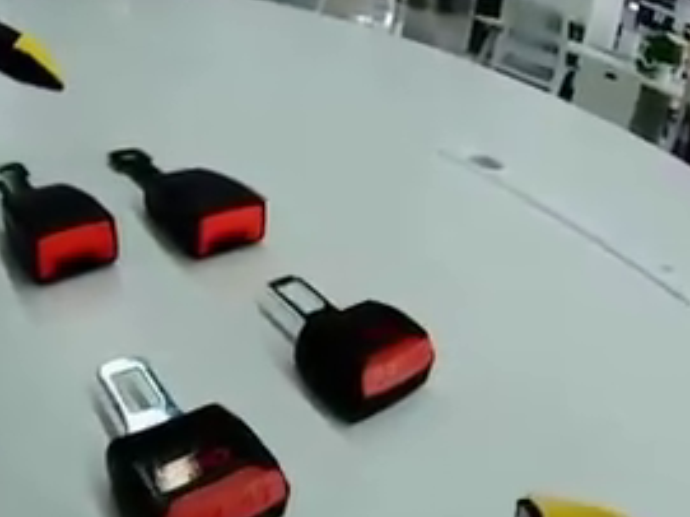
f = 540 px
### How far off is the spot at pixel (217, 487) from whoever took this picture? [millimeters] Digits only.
157

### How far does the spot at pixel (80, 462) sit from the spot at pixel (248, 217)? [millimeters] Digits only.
177

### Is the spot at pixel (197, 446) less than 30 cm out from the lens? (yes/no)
Yes.

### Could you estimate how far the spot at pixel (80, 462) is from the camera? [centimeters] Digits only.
17.7

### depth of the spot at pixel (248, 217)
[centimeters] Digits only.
31.4

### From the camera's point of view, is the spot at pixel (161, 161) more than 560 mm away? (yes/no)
No.

